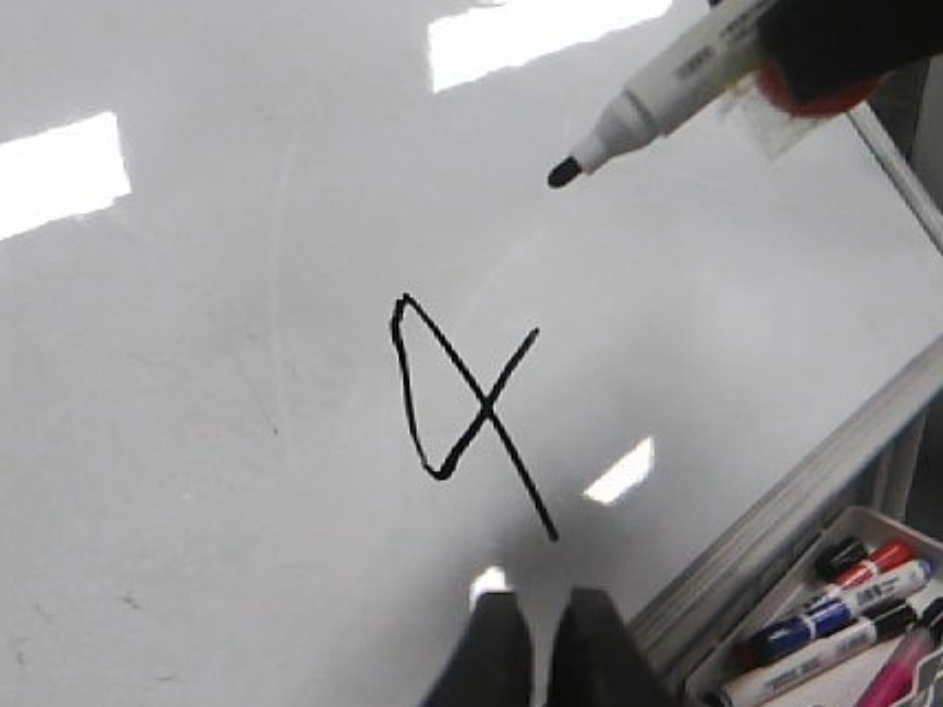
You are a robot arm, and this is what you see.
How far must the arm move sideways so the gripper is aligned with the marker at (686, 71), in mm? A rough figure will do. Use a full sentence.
The arm's lateral step to align the jaws with the marker at (686, 71) is 32 mm right.

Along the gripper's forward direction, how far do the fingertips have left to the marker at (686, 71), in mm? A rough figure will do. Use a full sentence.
Moving straight along its axis, the tool tip reaches the level of the marker at (686, 71) after 133 mm.

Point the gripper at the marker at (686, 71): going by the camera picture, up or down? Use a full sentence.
In the camera picture, the jaws need to travel toward the marker at (686, 71) by going up.

